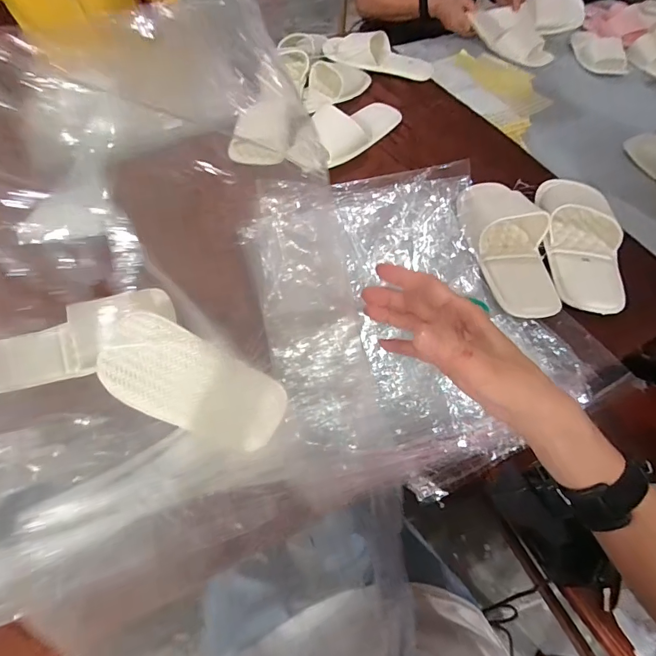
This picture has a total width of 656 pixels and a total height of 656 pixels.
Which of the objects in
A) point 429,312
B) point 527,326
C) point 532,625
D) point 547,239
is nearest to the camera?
point 429,312

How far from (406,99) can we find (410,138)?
146 mm

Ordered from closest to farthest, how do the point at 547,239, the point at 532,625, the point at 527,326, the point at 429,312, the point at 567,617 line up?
1. the point at 429,312
2. the point at 527,326
3. the point at 547,239
4. the point at 567,617
5. the point at 532,625

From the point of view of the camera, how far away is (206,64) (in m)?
0.827

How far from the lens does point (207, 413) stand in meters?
0.433

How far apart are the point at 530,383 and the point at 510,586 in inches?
40.60

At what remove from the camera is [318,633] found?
0.523 m

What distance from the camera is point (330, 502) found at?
422mm

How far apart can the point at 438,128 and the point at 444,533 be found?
991mm

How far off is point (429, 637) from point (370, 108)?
859 mm

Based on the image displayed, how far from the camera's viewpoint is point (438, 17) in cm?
126.4

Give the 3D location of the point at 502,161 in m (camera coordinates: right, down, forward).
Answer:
(0.305, -0.294, 0.718)

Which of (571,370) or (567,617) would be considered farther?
(567,617)

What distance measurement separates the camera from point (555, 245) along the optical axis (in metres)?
0.609

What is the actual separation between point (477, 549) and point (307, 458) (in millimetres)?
901

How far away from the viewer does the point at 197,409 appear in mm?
434

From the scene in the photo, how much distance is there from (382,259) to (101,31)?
1047mm

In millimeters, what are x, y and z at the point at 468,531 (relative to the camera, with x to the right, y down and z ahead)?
(371, 538, 1096)

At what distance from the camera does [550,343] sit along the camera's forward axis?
1.597 feet

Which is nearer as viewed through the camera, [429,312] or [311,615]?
[429,312]

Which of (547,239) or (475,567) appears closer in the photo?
(547,239)

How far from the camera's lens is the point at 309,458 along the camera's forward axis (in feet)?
1.377

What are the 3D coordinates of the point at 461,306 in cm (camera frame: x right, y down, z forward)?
(9.7, -1.6, 29.9)
